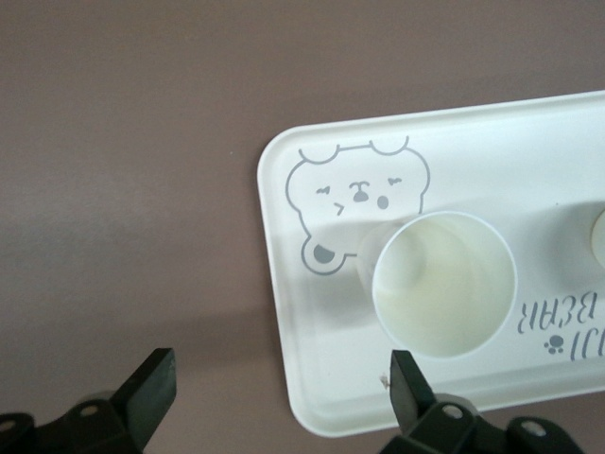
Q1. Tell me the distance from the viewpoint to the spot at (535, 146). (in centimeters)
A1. Around 26.6 centimeters.

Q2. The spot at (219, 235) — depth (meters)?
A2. That's 0.257 meters.

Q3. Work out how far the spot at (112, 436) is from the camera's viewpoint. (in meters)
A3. It's about 0.088 meters away.

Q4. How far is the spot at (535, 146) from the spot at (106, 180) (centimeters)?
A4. Somewhere around 30.6 centimeters.

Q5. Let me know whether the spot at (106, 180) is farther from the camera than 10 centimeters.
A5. Yes.

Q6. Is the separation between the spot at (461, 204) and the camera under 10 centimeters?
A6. No.

